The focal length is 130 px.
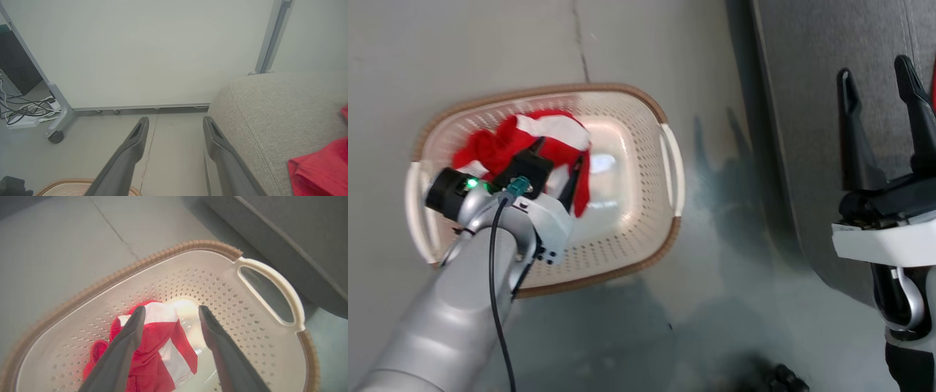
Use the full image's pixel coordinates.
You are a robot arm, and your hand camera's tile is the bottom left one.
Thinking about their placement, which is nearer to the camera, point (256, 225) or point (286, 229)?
point (286, 229)

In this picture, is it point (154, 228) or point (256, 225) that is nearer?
point (256, 225)

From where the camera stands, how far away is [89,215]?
0.375 m

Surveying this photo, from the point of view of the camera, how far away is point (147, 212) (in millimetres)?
412

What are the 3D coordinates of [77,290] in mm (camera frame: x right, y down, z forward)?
(-225, -24, 302)

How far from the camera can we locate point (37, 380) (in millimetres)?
146

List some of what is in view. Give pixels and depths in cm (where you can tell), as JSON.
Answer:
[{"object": "garment", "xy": [160, 337]}, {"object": "basket wall", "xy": [231, 304], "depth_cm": 20.3}]

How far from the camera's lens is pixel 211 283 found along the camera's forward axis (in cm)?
21.2

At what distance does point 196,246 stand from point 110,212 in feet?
1.198

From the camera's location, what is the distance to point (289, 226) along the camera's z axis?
0.709 feet

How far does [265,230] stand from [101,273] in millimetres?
371

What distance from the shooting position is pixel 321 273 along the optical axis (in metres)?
0.217

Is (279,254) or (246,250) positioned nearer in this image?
(279,254)

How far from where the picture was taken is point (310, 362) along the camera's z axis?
12.4cm

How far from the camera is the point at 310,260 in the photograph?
21.9 centimetres

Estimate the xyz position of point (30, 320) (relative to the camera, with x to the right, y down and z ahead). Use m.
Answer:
(-0.309, 0.043, 0.266)

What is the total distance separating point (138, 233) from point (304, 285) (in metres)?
0.417

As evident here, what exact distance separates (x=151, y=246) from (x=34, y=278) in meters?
0.295
